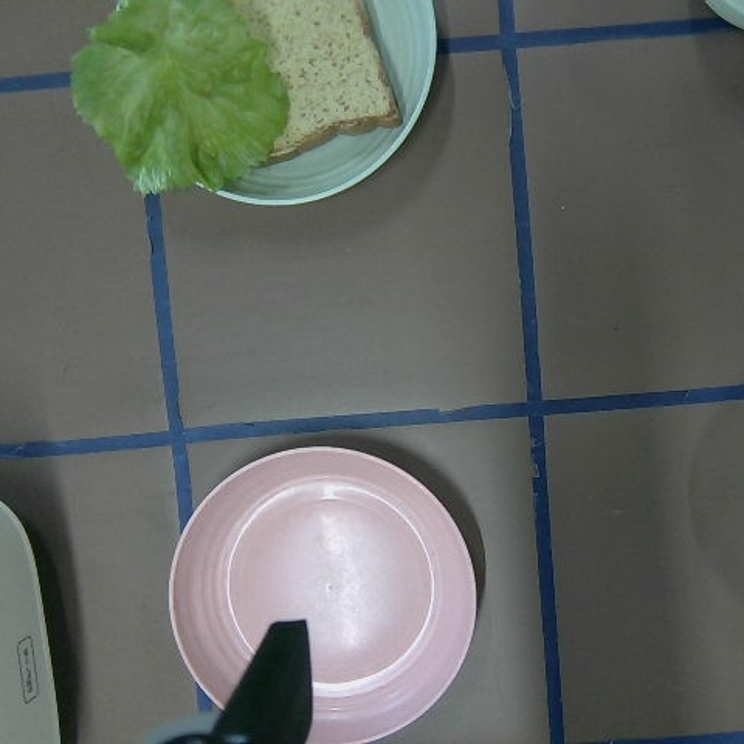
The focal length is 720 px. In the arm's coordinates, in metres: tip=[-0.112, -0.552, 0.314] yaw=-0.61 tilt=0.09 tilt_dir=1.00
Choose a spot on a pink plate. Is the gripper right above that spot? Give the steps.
Pink plate: at (321, 535)
Spot straight below the gripper: (493, 445)
Error right in the picture ≈ -0.120 m
Error up in the picture ≈ -0.059 m
Picture right, in the arm's axes = (cos(yaw), sin(yaw)) = (cos(-0.61), sin(-0.61)) = (0.820, -0.573)
Picture up, in the arm's axes = (-sin(yaw), cos(yaw)) = (0.573, 0.820)
Move = error right × picture right + error up × picture up = -0.120 × (0.820, -0.573) + (-0.059) × (0.573, 0.820) = (-0.132, 0.020) m
New position = tip + move = (-0.112, -0.552) + (-0.132, 0.020) = (-0.244, -0.532) m
Distance to move = √((-0.132)² + 0.020²) = 0.134 m
Lined up (within 0.02 m)? 0.134 ≥ 0.02, so no
